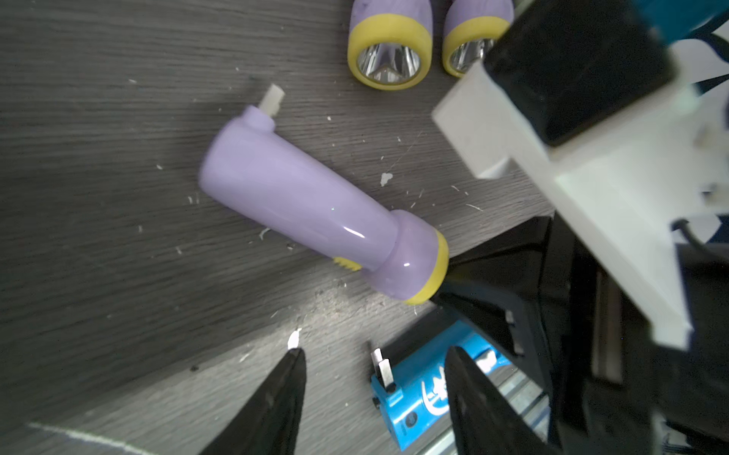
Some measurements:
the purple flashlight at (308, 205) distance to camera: 11 centimeters
